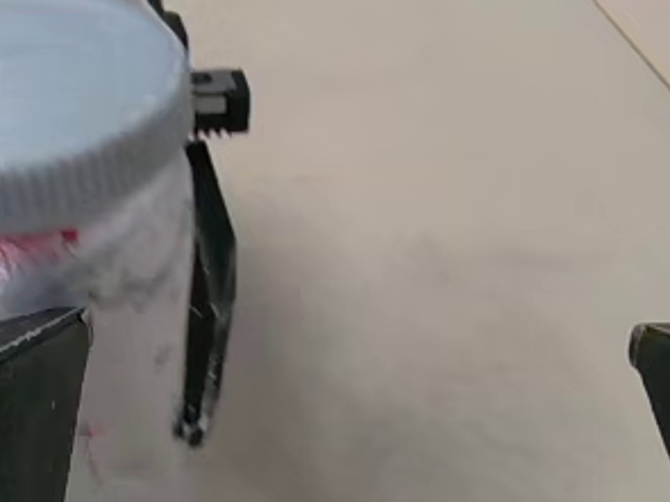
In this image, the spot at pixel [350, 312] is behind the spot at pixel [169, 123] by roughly 20.9cm.
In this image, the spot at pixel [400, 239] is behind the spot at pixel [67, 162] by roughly 25.5cm.
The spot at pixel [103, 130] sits 10.9cm from the camera.
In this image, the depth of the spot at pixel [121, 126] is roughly 11.1cm.
